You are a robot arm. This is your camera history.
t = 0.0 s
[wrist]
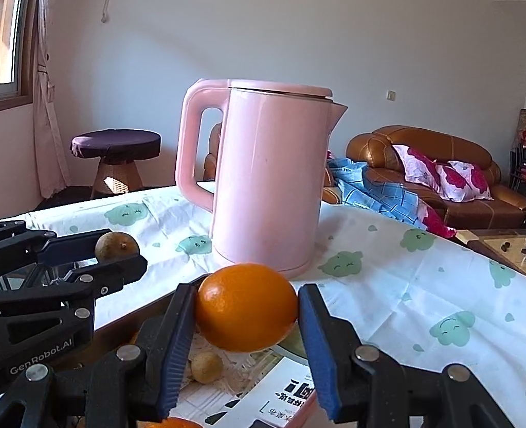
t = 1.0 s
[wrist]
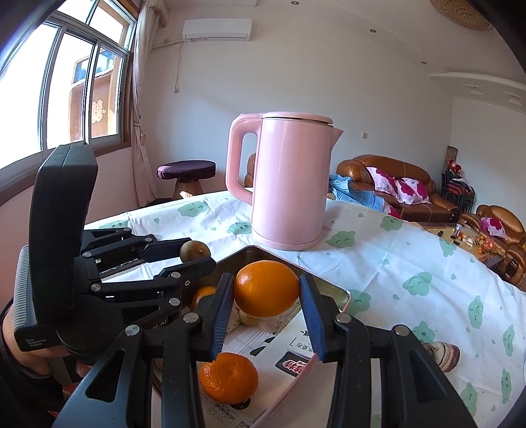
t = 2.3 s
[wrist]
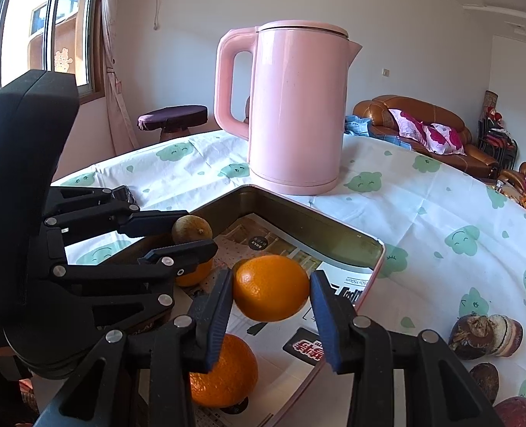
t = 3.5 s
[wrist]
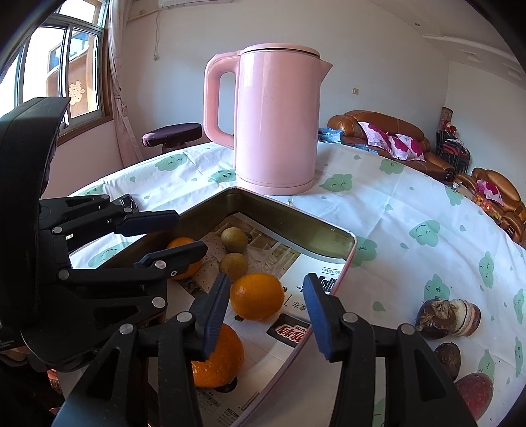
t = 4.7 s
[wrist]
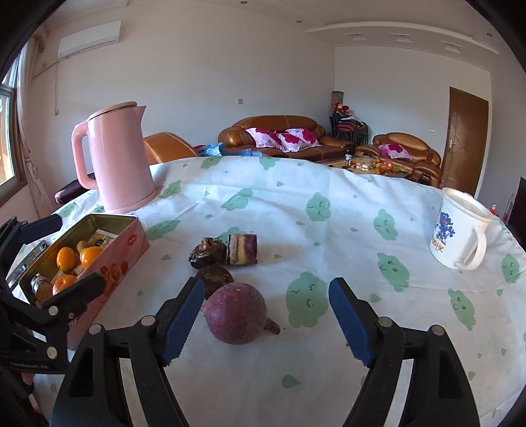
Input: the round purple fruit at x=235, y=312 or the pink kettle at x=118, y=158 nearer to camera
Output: The closer one is the round purple fruit.
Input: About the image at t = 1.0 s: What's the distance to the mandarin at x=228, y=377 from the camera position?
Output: I'd say 0.12 m.
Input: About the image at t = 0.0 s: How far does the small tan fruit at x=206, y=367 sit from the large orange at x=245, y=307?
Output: Best guess: 0.15 m.
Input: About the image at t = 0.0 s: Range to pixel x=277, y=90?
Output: Roughly 0.31 m.
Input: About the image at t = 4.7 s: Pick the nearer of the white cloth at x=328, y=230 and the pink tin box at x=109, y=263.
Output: The pink tin box is closer.
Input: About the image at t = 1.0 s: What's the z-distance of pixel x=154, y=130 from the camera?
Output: Its depth is about 1.95 m.
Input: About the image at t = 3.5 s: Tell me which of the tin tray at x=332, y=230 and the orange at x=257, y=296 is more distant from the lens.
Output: The tin tray lies farther out.
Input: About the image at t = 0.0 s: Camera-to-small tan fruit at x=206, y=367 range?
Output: The depth is 0.22 m.
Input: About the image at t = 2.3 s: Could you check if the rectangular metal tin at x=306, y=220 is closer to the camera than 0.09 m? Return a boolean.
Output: False
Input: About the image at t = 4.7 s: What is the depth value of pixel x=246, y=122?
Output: 2.52 m.
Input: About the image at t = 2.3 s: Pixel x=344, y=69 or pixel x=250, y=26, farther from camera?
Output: Pixel x=250, y=26 is the more distant one.
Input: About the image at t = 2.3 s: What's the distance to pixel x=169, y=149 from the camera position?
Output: About 0.38 m from the camera.
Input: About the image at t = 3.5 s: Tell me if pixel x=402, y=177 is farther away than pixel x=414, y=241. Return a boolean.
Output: True
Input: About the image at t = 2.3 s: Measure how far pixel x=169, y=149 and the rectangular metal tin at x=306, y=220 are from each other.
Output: 0.29 m or so.
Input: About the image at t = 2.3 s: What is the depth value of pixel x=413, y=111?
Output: It's 2.13 m away.
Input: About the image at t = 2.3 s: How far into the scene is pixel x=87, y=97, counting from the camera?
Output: 1.29 m.
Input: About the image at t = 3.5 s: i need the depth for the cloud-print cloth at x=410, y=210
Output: It's roughly 0.26 m from the lens.
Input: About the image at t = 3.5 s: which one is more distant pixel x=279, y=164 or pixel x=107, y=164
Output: Pixel x=107, y=164 lies farther out.
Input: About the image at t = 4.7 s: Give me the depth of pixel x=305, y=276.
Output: Roughly 0.21 m from the viewpoint.
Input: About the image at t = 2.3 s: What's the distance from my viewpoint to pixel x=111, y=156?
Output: Depth: 1.80 m.
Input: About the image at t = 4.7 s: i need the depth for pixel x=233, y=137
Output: Its depth is about 2.35 m.
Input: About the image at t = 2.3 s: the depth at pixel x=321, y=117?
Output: Approximately 0.27 m.
